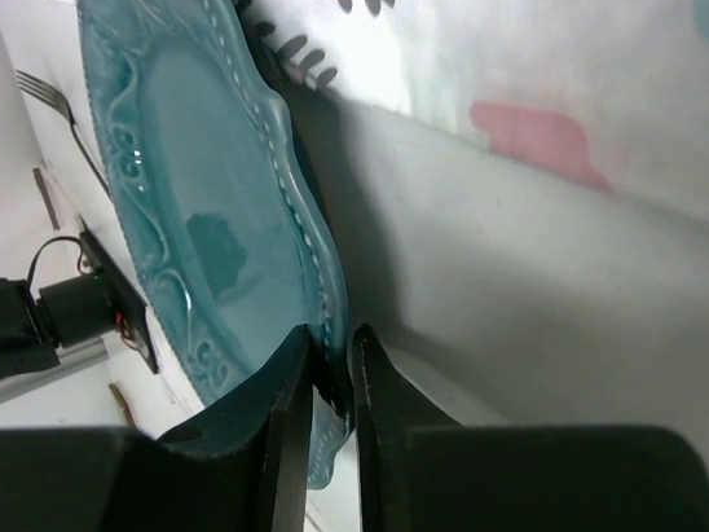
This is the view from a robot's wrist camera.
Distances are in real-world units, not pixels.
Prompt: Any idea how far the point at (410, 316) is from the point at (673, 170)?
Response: 0.073 meters

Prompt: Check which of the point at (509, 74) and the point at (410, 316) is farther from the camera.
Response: the point at (410, 316)

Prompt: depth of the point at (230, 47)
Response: 0.129 meters

